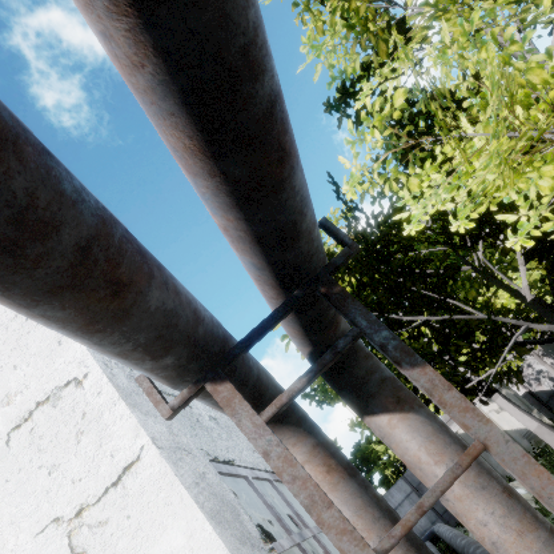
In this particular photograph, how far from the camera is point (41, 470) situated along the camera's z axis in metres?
4.18

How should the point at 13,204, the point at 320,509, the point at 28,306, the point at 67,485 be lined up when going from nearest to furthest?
the point at 13,204 → the point at 28,306 → the point at 320,509 → the point at 67,485

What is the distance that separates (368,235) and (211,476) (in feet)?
18.4

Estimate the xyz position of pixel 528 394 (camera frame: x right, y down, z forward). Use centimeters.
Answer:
(1457, 684, 2245)

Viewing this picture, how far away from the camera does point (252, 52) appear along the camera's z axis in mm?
1675

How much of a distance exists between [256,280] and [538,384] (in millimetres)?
25664

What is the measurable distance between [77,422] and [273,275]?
9.31 ft

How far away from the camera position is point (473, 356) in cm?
744

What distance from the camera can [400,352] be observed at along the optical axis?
2.62m

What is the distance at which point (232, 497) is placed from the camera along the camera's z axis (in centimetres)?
461

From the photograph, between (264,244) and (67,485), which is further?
(67,485)

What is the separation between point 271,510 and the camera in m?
5.74

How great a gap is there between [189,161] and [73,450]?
11.3 feet

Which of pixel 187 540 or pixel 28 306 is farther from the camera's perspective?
pixel 187 540

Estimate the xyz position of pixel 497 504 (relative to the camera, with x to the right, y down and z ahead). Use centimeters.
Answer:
(197, 203, 339)

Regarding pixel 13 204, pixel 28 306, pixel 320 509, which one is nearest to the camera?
pixel 13 204

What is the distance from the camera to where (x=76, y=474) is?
13.4ft

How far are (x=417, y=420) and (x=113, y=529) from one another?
115 inches

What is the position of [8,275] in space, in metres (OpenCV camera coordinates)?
(-0.91, 0.01, 1.61)

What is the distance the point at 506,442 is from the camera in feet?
7.26

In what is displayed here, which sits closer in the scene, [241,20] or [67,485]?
[241,20]

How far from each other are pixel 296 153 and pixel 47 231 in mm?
1203

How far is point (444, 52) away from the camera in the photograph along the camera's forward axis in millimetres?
4036
